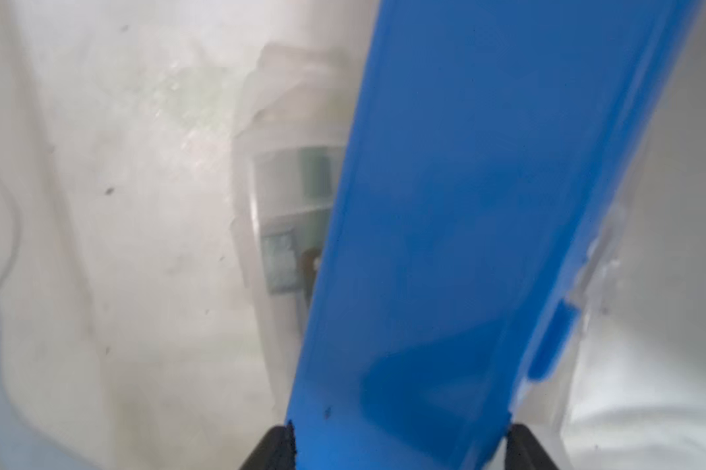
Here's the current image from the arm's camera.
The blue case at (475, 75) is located 7 cm from the end effector's fingertips.
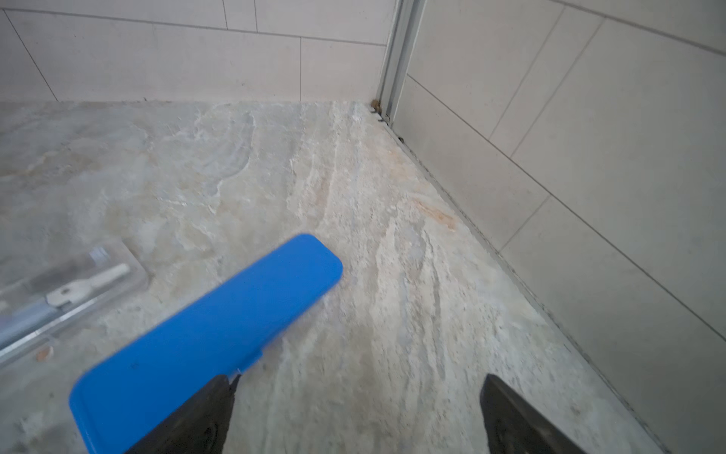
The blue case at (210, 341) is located 10 cm from the end effector's fingertips.
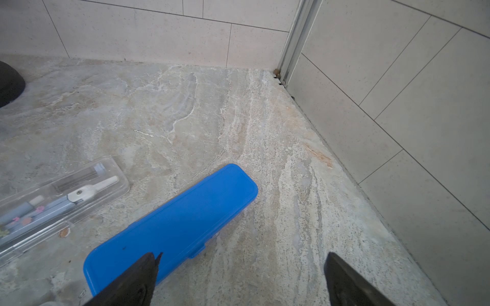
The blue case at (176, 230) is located 8 cm from the end effector's fingertips.
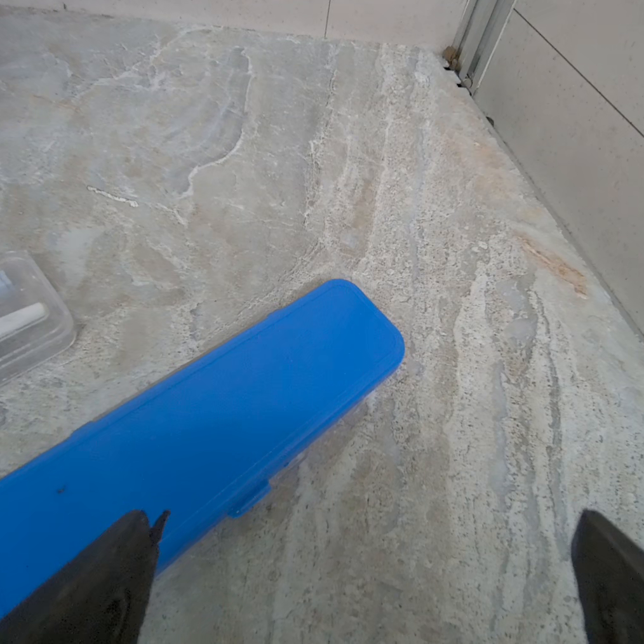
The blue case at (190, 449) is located 8 cm from the end effector's fingertips.
